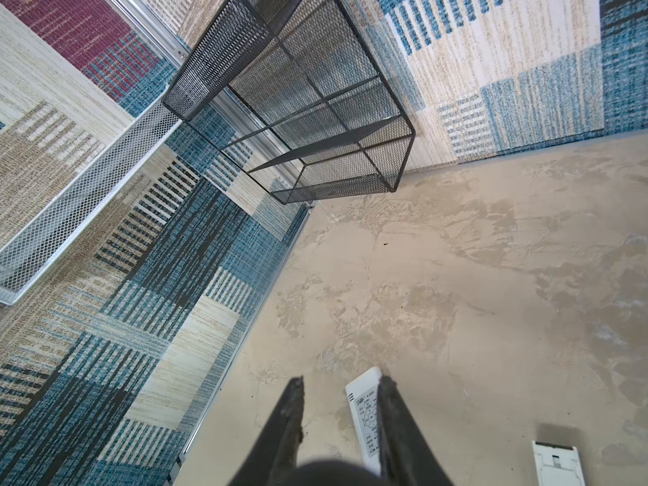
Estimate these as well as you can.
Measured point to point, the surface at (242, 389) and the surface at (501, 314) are 45.9 centimetres apart.
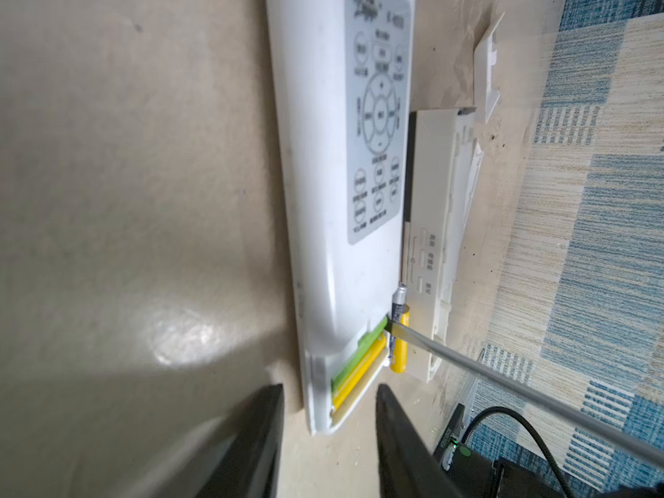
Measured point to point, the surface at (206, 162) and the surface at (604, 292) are 73.7 centimetres apart.
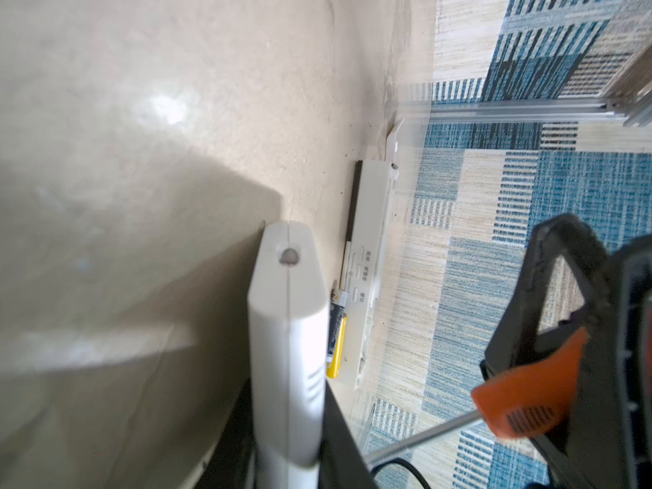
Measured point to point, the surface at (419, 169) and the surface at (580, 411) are 67.3 centimetres apart.
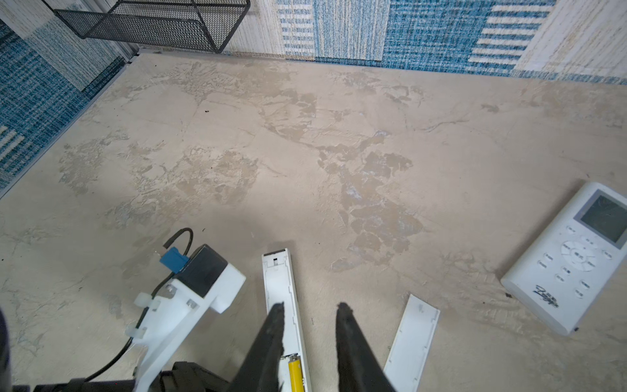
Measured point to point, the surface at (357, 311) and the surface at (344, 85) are 32.9 centimetres apart.
